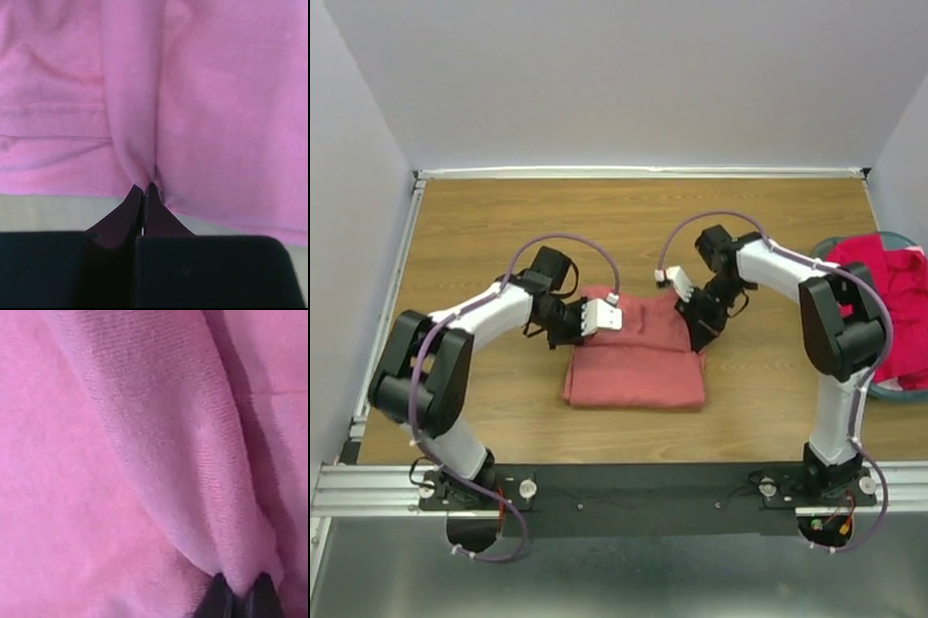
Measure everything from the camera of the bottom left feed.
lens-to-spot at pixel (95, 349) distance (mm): 146
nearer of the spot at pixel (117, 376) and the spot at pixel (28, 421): spot at pixel (117, 376)
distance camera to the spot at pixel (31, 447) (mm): 193
